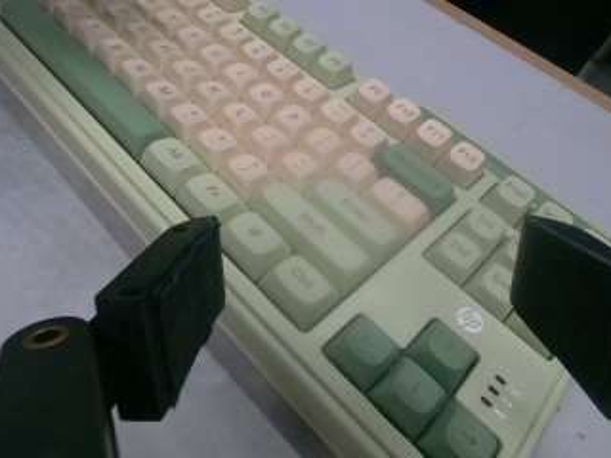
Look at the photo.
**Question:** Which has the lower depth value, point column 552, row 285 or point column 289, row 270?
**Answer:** Going with point column 552, row 285.

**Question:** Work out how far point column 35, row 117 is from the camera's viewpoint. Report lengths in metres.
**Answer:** Around 0.199 metres.

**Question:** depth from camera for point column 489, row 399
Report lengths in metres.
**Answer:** Roughly 0.128 metres from the viewpoint.

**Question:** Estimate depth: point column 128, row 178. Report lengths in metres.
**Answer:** The camera is 0.161 metres from point column 128, row 178.

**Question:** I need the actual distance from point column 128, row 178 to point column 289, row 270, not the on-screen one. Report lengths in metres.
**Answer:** roughly 0.073 metres

